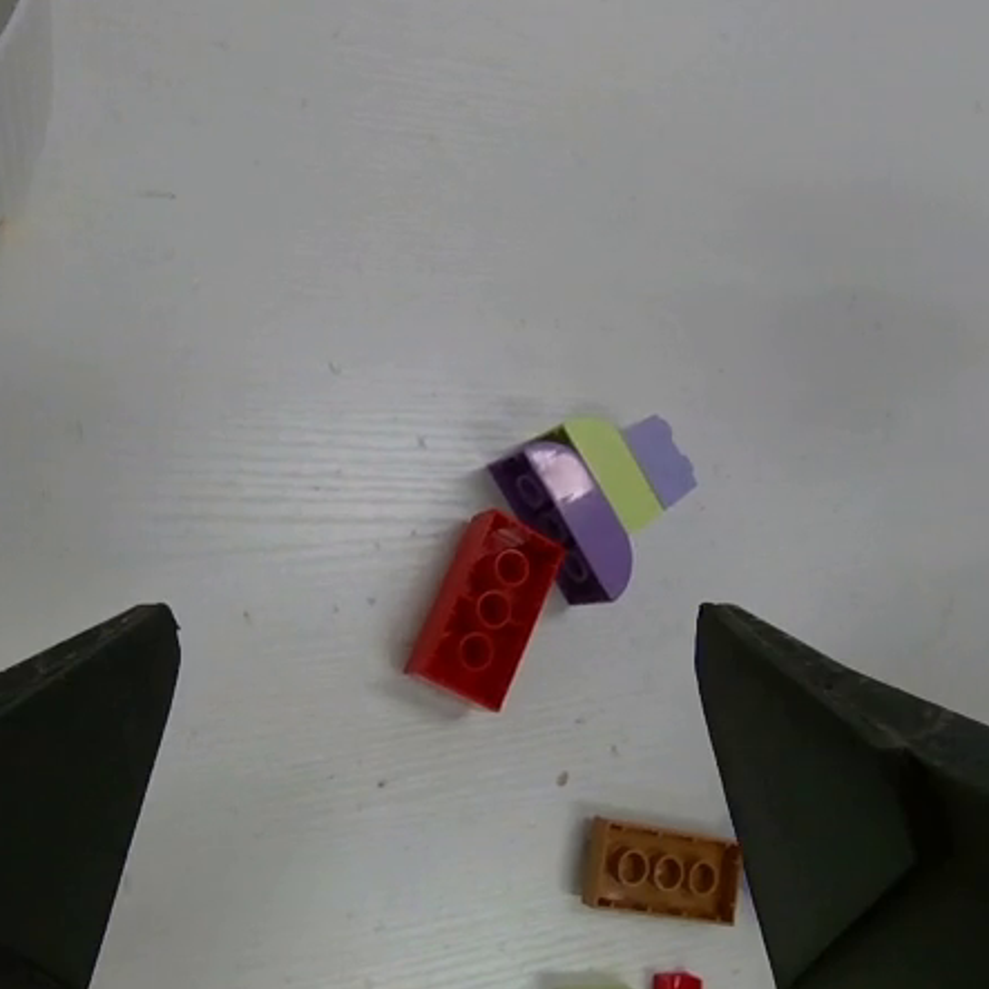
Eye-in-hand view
Would pulling the lilac curved brick at pixel (664, 461) to the right bring it closer to the centre of the photo?
A) yes
B) no
B)
In a y-up frame laid over the photo, is the y component of the offset vector from the orange brick at pixel (648, 871) toward the lilac curved brick at pixel (664, 461) positive or negative?
A) negative
B) positive
B)
If you scatter-plot the objects' pixel coordinates on matplotlib's default y-up axes without inverting them, which of the orange brick at pixel (648, 871) or the lilac curved brick at pixel (664, 461) is plotted lower?
A) the lilac curved brick
B) the orange brick
A)
If the orange brick at pixel (648, 871) is the target, which direction of camera turn would correct the aim, left or right?
A) right
B) left
A)
With respect to the orange brick at pixel (648, 871), does a leftward slide of the gripper in the camera image move it away from it or toward it?
A) toward it
B) away from it
B)
